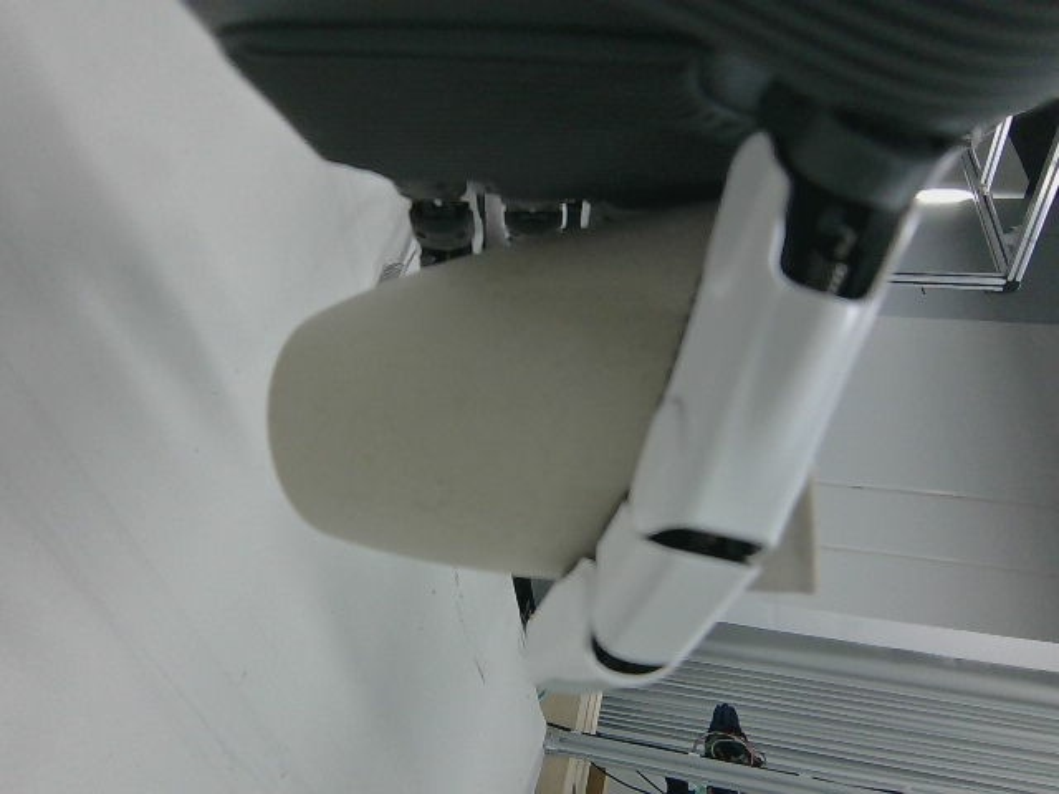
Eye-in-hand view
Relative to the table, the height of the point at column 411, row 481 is 0.192 metres.
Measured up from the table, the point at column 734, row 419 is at 0.249 metres.
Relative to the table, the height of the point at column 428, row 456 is 0.195 metres.
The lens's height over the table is 0.249 metres.
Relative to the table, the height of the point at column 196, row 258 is 0.000 metres.
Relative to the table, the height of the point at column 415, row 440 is 0.192 metres.
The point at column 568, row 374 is 0.221 metres above the table.
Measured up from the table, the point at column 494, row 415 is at 0.208 metres.
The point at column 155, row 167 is 0.000 metres above the table.
